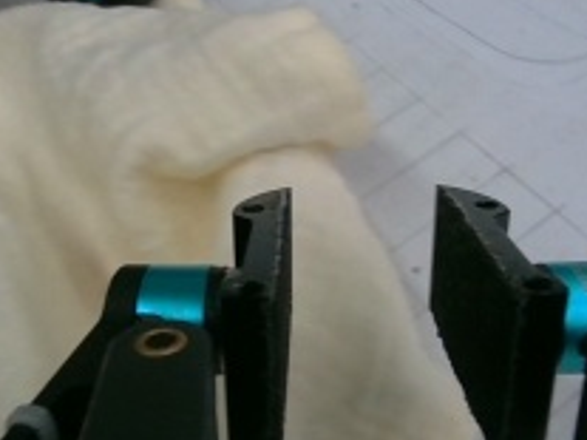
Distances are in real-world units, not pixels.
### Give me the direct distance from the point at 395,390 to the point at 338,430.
0.6 inches

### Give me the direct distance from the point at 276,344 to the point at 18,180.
5.0 inches

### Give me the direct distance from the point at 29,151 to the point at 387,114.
4.3 inches

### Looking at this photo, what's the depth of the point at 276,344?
3.0 inches

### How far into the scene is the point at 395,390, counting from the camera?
5.1 inches

